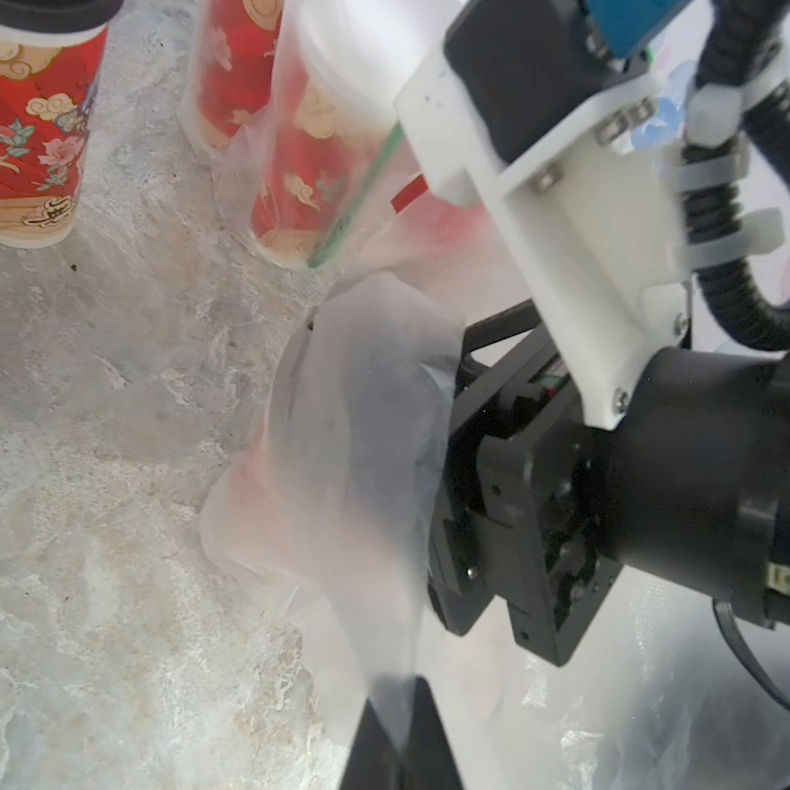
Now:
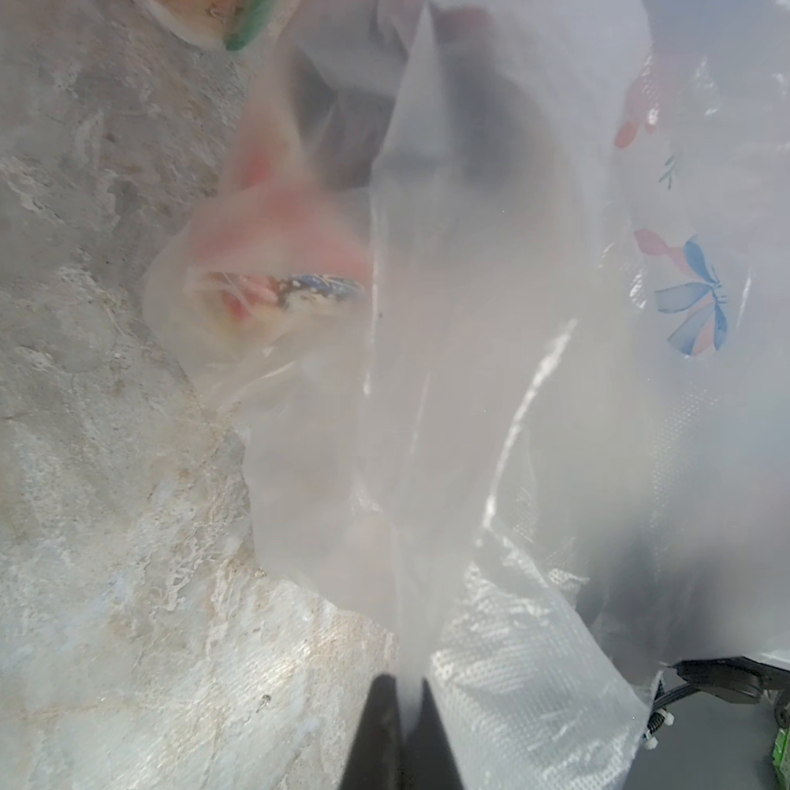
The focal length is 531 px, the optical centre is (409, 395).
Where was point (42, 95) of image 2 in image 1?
[188, 323]
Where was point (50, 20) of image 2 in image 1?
[193, 271]
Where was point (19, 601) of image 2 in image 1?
[172, 701]
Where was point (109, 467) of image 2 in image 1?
[233, 591]
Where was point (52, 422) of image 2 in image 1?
[194, 559]
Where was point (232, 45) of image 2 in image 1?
[313, 264]
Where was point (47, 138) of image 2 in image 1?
[191, 352]
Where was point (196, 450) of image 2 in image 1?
[295, 575]
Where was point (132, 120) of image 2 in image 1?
[245, 328]
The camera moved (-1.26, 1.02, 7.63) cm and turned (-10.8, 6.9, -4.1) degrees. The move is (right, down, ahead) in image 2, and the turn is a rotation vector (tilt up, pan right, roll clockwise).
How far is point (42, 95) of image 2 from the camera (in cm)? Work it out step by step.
In image 1: (188, 323)
Lens distortion: small, but non-square pixels can throw off triangulation
Depth ~ 25.9 cm
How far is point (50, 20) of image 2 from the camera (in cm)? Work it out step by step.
In image 1: (193, 271)
Lens distortion: small, but non-square pixels can throw off triangulation
Depth ~ 26.7 cm
